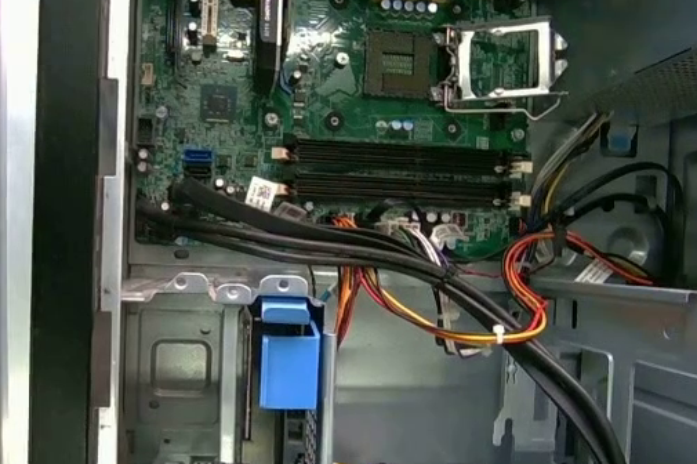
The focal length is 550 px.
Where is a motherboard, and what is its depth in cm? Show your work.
Location: (297, 66)
Edges: (138, 94), (507, 94)
Apparent span = 507 - 138 = 369 px
True span ≈ 22.2 cm
Distance = focal length * true span / apparent span = 550 * 22.2 / 369 = 33.1 cm
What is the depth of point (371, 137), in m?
0.337
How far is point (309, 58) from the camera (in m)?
0.333
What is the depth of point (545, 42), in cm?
32.2
